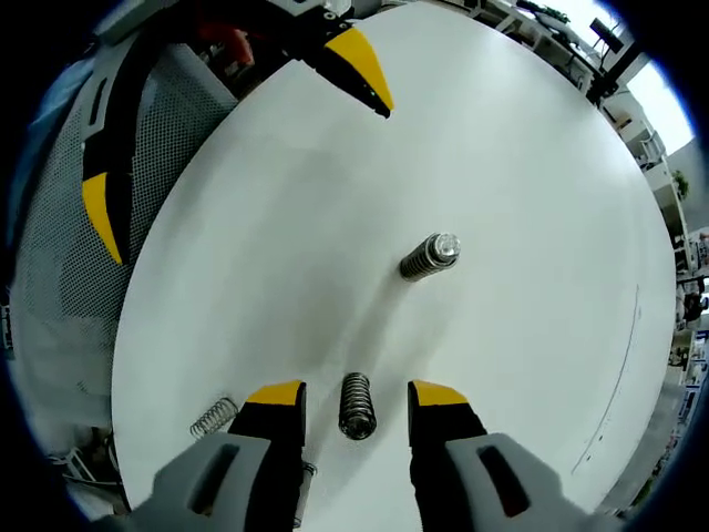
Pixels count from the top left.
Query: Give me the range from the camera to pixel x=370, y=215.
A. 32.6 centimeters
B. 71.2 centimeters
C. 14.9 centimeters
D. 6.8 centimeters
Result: C
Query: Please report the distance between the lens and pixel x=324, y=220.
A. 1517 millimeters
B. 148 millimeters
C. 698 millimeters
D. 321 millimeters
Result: B
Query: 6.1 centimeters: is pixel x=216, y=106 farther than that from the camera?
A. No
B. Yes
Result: B
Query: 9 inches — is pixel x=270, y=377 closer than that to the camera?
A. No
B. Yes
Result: B
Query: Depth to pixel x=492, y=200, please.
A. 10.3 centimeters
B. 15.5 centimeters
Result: B
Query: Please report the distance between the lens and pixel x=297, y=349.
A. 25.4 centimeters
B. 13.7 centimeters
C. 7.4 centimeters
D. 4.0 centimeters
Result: B
